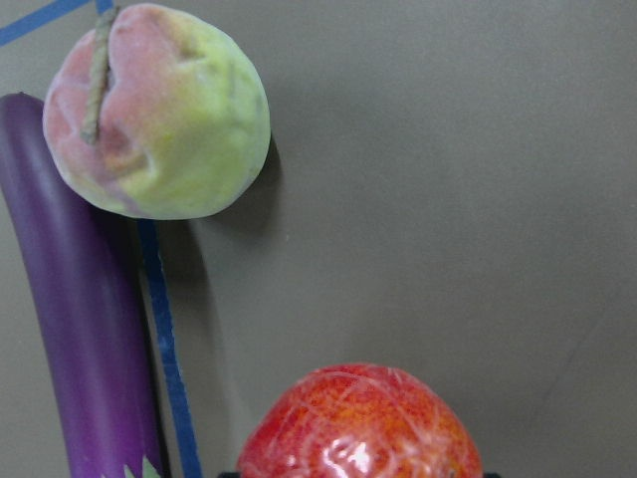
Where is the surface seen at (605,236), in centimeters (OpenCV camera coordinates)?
(10.6, 0.0, 16.9)

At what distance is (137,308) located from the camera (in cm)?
21.4

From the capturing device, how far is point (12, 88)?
253 millimetres

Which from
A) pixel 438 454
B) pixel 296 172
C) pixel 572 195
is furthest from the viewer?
pixel 296 172

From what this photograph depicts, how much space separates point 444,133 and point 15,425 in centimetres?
26.4

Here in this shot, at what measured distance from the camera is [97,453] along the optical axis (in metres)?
0.193

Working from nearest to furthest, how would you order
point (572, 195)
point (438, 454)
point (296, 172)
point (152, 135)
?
point (438, 454) < point (152, 135) < point (572, 195) < point (296, 172)

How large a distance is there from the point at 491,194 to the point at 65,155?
159mm

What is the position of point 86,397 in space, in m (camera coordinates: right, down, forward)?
(-0.099, 0.068, 0.195)

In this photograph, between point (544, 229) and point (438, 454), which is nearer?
point (438, 454)

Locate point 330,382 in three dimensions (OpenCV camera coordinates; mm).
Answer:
(4, 43, 135)

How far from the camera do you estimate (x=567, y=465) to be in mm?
169

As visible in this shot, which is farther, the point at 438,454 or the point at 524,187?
the point at 524,187

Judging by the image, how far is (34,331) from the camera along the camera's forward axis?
9.57 inches

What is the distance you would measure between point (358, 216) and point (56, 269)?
0.131m

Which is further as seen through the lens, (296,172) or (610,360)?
(296,172)

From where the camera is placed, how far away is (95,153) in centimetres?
15.3

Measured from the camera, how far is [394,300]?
19.0 cm

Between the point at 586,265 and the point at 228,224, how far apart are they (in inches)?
5.85

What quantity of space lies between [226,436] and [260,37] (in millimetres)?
184

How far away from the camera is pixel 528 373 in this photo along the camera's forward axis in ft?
0.573

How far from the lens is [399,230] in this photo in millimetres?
191

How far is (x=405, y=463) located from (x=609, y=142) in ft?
0.450
